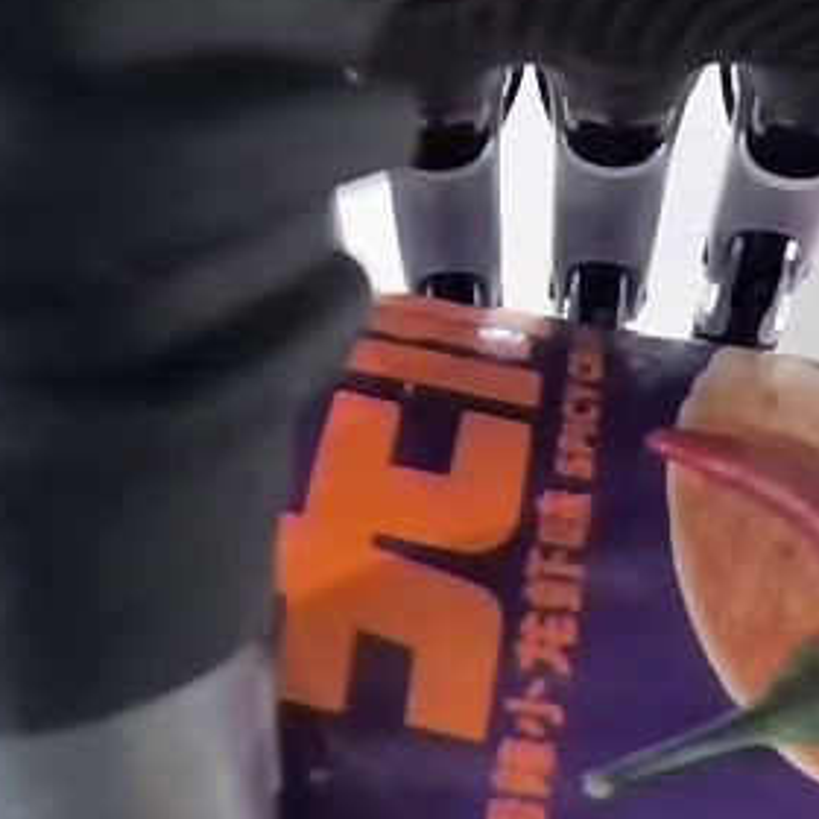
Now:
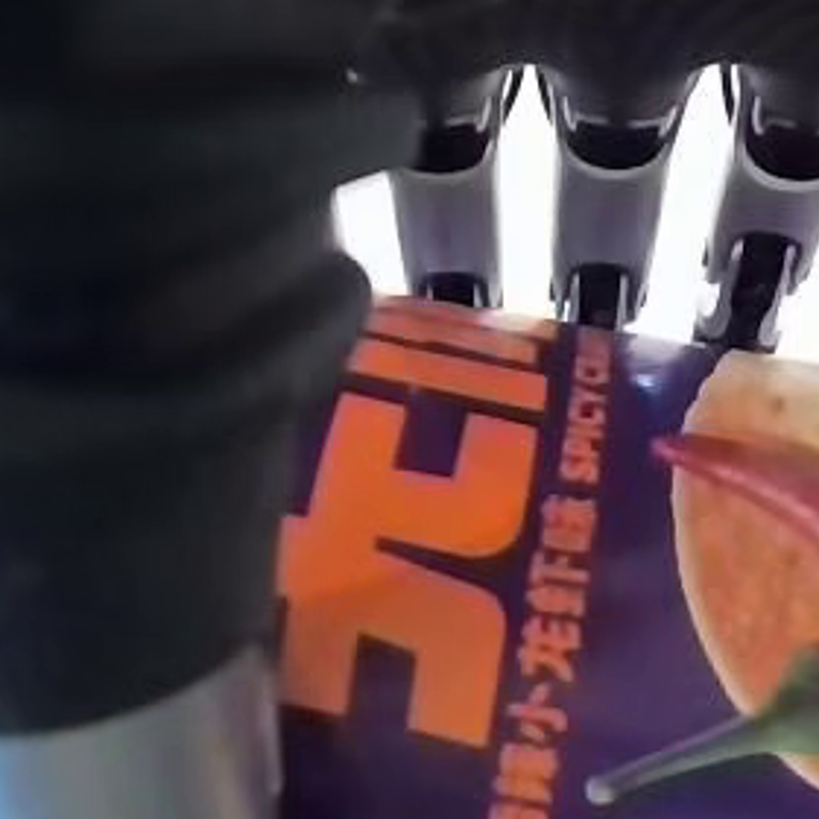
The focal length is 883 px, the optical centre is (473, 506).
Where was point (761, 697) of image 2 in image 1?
moved
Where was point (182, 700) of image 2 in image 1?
on the gripper
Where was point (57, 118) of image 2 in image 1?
on the gripper
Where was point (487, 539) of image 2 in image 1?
moved
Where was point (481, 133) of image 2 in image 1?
on the gripper
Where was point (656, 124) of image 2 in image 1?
on the gripper
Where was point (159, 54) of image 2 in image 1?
on the gripper
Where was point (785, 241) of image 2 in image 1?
on the gripper
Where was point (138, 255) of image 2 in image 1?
on the gripper
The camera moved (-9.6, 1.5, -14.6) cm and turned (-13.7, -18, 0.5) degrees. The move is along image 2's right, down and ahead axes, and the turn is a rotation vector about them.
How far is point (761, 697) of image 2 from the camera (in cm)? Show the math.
Match in image 1: it moved, so can't triangulate
Depth by eye ≈ 8.7 cm
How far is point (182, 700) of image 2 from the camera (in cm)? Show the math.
Match in image 1: it moves with the camera, so can't triangulate
Depth by eye ≈ 6.2 cm
